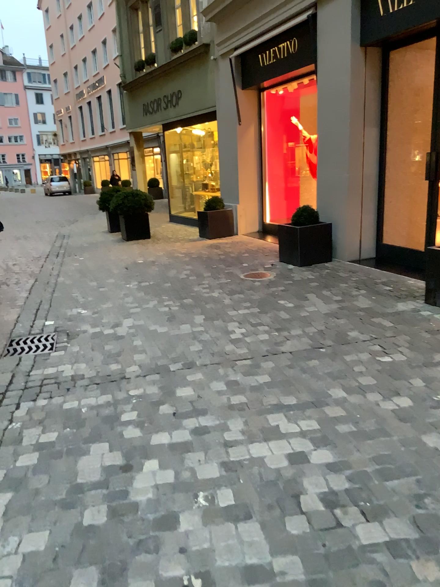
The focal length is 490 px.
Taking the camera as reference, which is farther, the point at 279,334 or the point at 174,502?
the point at 279,334

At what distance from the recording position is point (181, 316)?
14.3ft

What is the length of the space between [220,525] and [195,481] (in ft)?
0.94

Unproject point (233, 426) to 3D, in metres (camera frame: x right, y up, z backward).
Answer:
(0.07, -0.71, -2.47)

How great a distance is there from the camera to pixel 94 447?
7.76ft

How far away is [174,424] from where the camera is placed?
2.53 meters

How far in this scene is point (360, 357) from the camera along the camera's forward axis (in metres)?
3.24

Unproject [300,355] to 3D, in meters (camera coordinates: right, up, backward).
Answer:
(0.56, -0.47, -3.34)

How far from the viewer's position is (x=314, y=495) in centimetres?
192

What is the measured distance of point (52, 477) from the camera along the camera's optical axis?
214 centimetres

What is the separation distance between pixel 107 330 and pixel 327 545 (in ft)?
9.32

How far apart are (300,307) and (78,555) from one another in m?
3.07

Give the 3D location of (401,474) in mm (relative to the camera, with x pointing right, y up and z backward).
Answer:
(752, -774, -2008)

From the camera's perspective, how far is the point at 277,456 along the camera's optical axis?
7.20 ft

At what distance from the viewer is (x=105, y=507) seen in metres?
1.92

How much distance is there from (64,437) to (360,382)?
168 centimetres

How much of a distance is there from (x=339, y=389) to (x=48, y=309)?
3.21 m

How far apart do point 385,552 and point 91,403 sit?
5.87 ft

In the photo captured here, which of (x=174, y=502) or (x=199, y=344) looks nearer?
(x=174, y=502)

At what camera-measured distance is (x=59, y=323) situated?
4418mm
